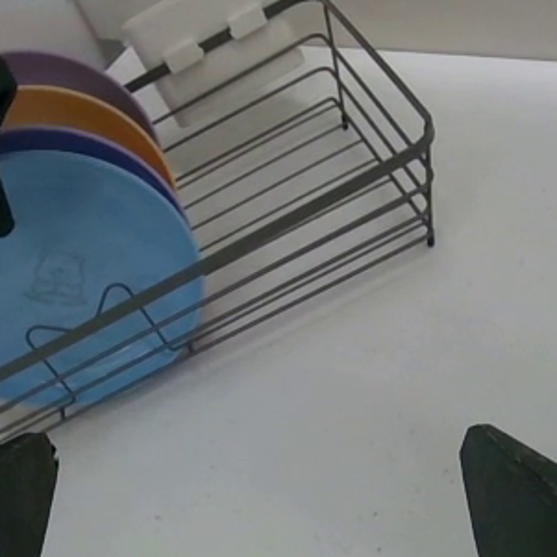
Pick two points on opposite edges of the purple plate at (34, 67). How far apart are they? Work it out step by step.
Actual span ≈ 10.6 cm
Edges: (3, 53), (143, 111)
Span in the image = √((143 − 3)² + (111 − 53)²) = 152 px
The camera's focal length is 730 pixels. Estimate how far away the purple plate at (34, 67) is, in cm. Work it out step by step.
Distance = focal length × actual span / span in the image = 730 × 10.6 / 152 = 50.9 cm
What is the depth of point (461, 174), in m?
0.56
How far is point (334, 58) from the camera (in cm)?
62.8
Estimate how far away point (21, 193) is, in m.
0.45
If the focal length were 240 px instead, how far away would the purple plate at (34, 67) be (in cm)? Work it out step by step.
Distance = focal length × actual span / span in the image = 240 × 10.6 / 152 = 16.7 cm
